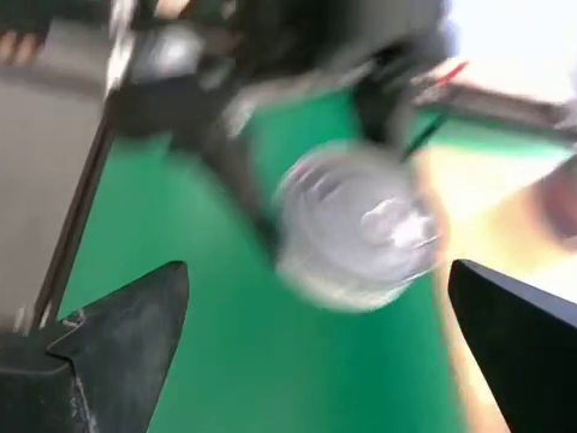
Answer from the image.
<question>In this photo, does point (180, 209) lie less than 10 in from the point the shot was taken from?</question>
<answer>No.</answer>
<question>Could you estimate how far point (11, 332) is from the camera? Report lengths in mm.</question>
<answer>Around 306 mm.</answer>
